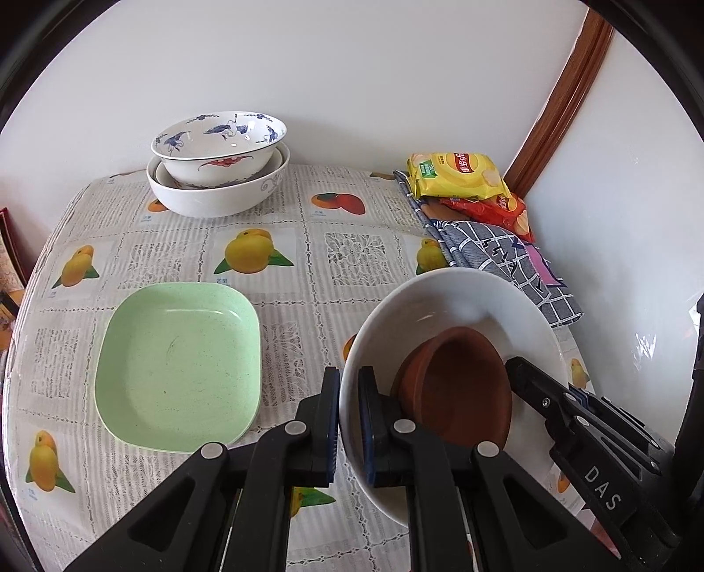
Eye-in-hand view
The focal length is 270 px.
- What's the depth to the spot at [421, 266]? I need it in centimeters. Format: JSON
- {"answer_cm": 35.8}
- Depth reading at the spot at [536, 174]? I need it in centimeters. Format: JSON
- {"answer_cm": 51.0}
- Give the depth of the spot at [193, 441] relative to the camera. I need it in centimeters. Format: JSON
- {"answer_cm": 16.2}
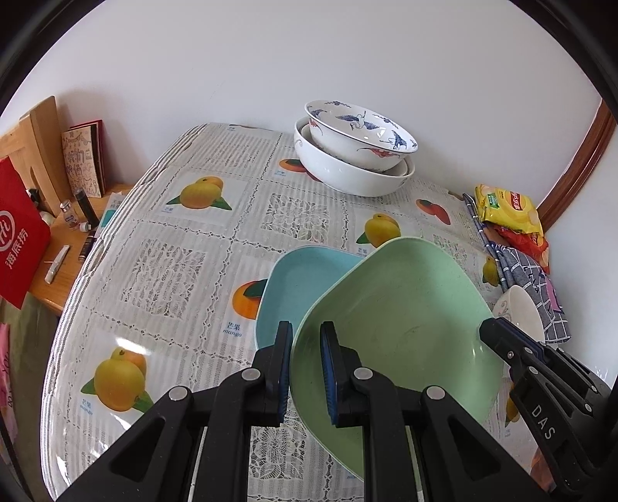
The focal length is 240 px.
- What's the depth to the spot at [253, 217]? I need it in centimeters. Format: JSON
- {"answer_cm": 27.4}
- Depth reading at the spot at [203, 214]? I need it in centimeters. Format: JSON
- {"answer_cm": 26.0}
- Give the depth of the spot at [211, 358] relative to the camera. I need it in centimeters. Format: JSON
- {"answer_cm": 18.0}
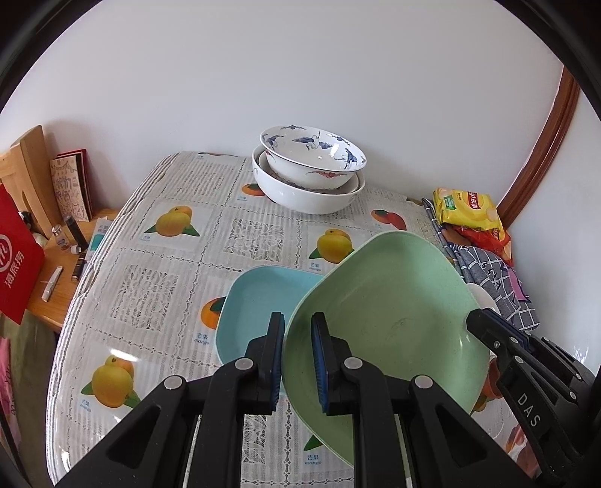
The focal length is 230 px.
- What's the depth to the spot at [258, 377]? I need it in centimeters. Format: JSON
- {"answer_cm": 7.2}
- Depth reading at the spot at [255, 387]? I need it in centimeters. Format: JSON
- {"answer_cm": 6.9}
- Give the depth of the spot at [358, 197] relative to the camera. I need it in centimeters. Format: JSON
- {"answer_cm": 45.6}
